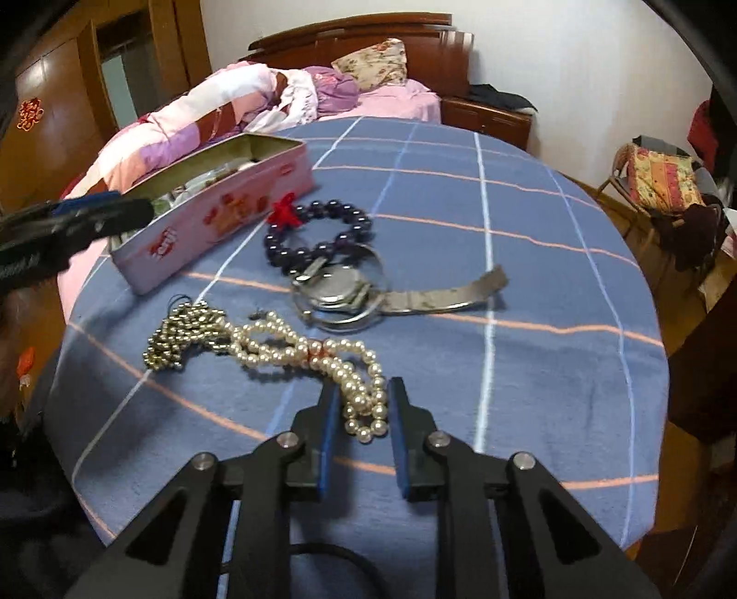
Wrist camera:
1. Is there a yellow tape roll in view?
no
2. Give a pixel on a metal watch, and its distance along the optical axis in mm.
[340, 288], 157 mm
3. Camera-to-point at [165, 346] range? Answer in a sentence.
I'd estimate 137 mm.
4. closer to camera: the point at [415, 94] or the point at [177, 132]? Answer in a sentence.
The nearer one is the point at [177, 132].
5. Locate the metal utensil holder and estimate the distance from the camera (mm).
I can't answer that: there isn't a metal utensil holder in the photo.
